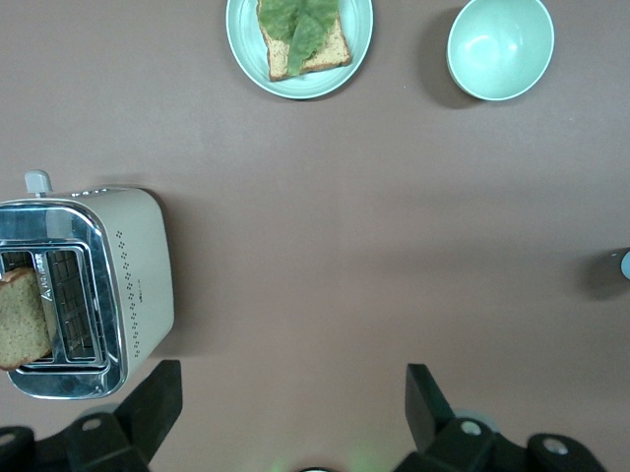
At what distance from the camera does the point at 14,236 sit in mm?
422

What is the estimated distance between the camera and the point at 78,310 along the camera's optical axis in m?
0.464

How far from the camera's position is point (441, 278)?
2.005 ft

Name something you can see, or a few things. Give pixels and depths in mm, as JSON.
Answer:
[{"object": "pale green bowl", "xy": [501, 46], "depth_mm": 521}, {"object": "toaster", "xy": [139, 285], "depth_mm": 496}]

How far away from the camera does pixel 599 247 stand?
59.6 centimetres

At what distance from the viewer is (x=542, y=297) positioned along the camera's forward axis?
0.616 m

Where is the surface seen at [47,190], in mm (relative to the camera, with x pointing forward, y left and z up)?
(462, 331, 61)

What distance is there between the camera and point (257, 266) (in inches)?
24.09

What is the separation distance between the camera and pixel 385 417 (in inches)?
26.32

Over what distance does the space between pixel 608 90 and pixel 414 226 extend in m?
0.335

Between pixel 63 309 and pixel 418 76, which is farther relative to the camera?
pixel 418 76

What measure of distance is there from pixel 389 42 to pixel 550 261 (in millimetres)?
418

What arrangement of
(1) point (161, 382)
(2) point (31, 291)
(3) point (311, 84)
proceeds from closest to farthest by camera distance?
1. (1) point (161, 382)
2. (2) point (31, 291)
3. (3) point (311, 84)

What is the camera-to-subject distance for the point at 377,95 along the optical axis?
551mm

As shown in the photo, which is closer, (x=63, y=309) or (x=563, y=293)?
(x=63, y=309)

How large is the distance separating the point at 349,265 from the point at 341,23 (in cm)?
35.2

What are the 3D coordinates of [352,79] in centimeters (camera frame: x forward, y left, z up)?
(54.6, -5.0, 23.2)

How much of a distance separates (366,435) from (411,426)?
60.7 cm
